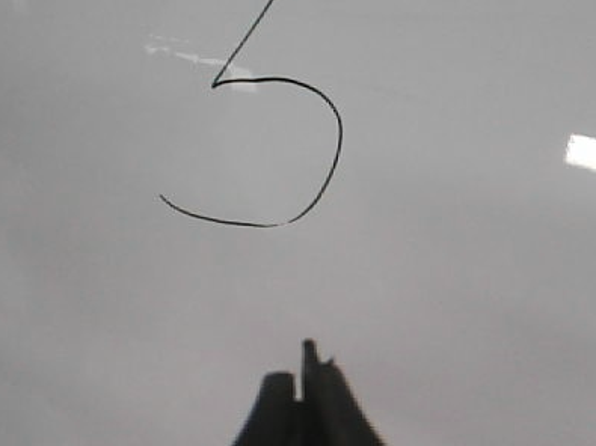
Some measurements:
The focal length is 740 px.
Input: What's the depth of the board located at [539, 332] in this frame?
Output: 32.4 cm.
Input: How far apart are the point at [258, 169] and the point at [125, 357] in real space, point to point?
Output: 13.0 cm.
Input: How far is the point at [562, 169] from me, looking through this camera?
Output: 32.4 cm.
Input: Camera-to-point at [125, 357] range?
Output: 41.0 cm.
